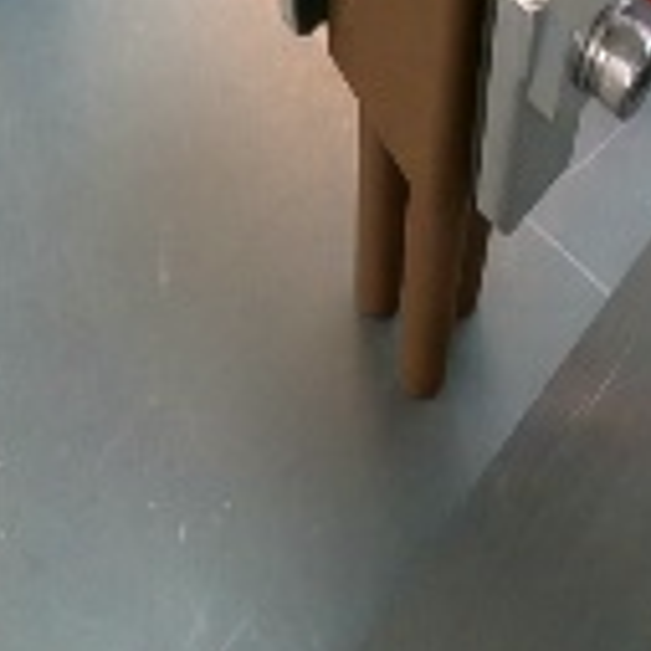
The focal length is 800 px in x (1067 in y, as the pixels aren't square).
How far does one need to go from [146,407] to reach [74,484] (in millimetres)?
21

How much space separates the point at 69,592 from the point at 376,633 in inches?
2.67

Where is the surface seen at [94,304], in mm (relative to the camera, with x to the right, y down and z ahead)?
(-59, -4, 211)

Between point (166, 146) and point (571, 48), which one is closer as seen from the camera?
point (571, 48)

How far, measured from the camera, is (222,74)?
24.0 centimetres

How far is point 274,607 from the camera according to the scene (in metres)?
0.178

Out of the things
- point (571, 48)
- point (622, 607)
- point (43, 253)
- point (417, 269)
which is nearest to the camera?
point (571, 48)

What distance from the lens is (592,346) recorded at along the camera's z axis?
0.598 feet

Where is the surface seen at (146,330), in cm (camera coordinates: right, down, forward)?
(-4.5, 0.1, 20.7)

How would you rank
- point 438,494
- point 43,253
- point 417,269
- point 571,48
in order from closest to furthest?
point 571,48 < point 417,269 < point 438,494 < point 43,253

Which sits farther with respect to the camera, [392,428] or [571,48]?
[392,428]

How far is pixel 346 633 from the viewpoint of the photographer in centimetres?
17.5

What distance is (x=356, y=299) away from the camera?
204 millimetres

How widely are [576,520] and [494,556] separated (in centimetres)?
1.7

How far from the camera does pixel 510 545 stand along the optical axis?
0.154m

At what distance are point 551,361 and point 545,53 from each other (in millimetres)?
99

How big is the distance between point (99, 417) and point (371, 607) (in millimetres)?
74

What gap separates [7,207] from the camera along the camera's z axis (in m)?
0.225

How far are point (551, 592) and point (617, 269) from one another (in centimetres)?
9.0

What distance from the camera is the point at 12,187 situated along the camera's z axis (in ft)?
0.746

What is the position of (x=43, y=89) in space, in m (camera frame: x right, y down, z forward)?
(-0.084, -0.053, 0.241)

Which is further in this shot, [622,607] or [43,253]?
[43,253]

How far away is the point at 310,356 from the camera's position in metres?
0.201
